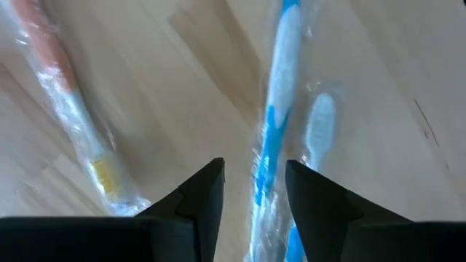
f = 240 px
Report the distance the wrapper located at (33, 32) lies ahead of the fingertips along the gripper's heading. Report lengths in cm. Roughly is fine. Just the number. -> 3
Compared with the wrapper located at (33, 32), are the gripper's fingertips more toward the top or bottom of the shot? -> bottom
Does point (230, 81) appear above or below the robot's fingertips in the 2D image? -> above
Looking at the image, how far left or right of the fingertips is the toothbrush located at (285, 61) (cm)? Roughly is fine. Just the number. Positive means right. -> +2
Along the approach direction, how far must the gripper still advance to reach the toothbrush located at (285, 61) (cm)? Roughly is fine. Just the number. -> 4
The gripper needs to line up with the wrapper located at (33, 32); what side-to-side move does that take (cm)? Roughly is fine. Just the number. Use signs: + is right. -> -11
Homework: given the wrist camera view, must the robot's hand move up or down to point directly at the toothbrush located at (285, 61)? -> up
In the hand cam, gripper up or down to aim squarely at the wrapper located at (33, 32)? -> up
